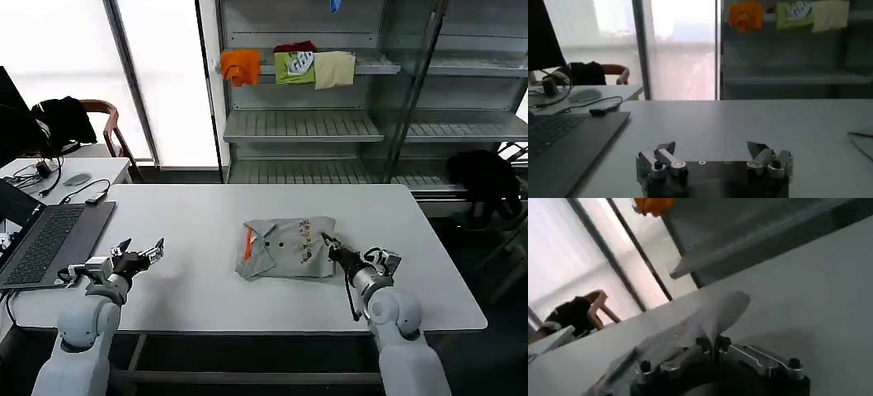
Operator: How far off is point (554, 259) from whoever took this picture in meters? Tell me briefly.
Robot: I'd say 2.06 m.
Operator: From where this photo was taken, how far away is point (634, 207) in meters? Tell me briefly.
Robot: I'd say 1.10 m.
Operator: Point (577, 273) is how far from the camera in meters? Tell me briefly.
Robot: Somewhere near 2.09 m.
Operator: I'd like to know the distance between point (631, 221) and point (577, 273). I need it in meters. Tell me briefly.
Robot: My estimate is 0.80 m.
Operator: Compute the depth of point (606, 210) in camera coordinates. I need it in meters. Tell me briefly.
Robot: Roughly 1.73 m from the viewpoint.
